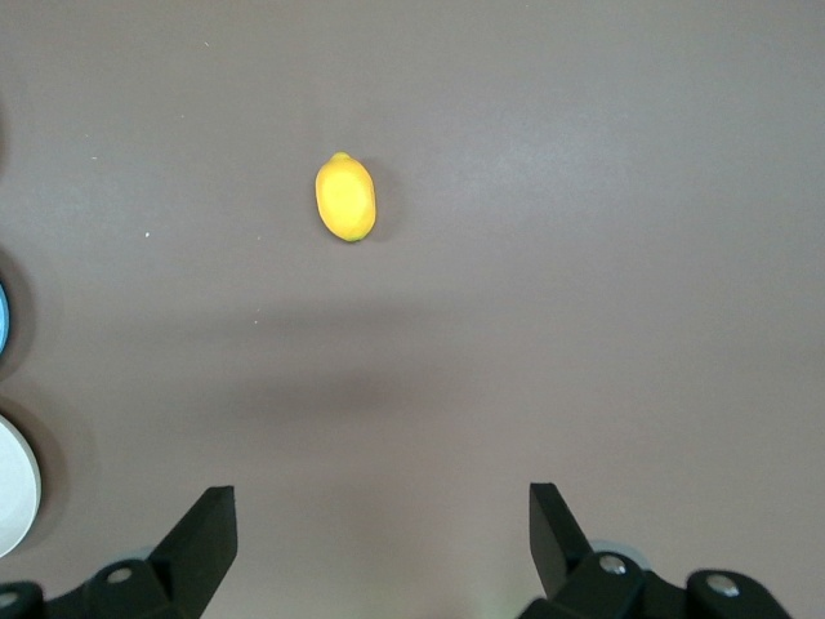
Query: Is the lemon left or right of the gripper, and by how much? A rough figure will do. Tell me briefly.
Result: My estimate is 6 centimetres left.
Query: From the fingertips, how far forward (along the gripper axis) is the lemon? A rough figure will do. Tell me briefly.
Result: 35 centimetres from the fingertips.
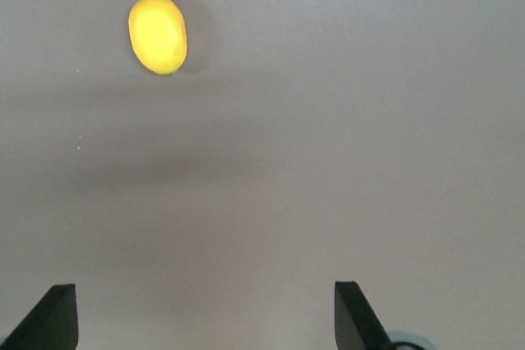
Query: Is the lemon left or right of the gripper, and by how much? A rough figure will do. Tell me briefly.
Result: My estimate is 7 centimetres left.
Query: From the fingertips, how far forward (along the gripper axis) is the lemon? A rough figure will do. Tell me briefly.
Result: 31 centimetres from the fingertips.
